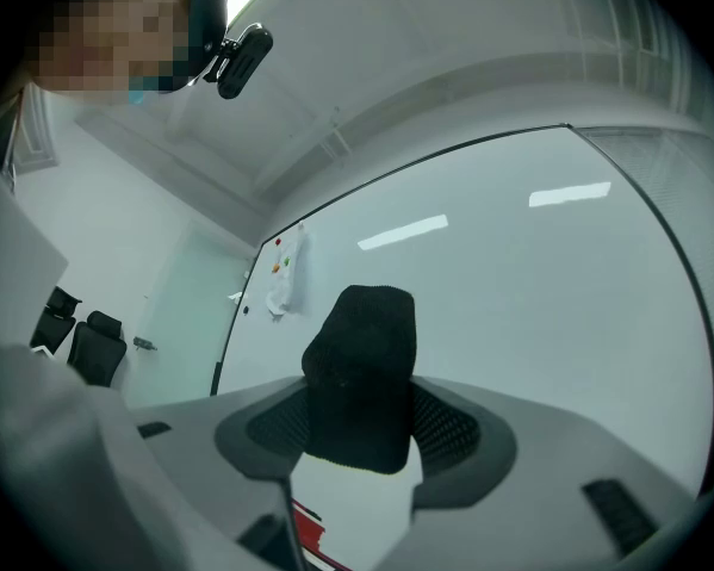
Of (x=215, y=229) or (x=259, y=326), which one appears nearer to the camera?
(x=259, y=326)

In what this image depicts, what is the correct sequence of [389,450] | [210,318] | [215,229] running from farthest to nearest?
[215,229] > [210,318] > [389,450]

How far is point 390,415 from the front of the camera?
0.286 feet

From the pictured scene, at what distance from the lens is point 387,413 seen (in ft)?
0.288

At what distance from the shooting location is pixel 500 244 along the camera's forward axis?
21.1cm

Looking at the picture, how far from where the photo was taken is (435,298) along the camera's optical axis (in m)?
0.238

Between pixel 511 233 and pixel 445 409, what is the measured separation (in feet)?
0.876

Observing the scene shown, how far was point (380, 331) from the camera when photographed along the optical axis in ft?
0.347

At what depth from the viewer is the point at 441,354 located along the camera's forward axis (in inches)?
7.85

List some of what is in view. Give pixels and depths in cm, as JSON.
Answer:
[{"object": "eraser", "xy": [360, 374], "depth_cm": 9.5}]

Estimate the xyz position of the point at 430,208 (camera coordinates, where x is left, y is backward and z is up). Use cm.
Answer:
(-14.2, -31.7, 15.1)

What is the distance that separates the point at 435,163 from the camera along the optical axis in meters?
0.369

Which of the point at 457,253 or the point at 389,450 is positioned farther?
the point at 457,253

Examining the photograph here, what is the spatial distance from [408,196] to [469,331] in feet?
1.031

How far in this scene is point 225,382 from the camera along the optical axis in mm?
479

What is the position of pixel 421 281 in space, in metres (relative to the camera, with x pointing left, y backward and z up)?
(-0.098, -0.263, 0.006)

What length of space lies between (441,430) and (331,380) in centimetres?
6.3
